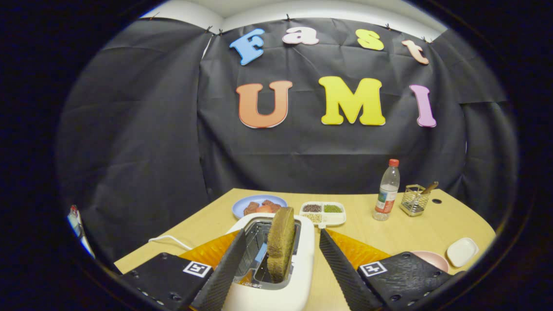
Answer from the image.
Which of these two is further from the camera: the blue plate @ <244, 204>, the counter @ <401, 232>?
blue plate

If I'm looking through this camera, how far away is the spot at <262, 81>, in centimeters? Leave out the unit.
81.6

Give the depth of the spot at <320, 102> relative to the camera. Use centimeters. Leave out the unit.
76.9

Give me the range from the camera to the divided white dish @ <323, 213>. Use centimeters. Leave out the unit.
49.4

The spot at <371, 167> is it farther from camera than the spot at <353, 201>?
Yes.

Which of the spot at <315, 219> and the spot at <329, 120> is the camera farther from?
spot at <329, 120>

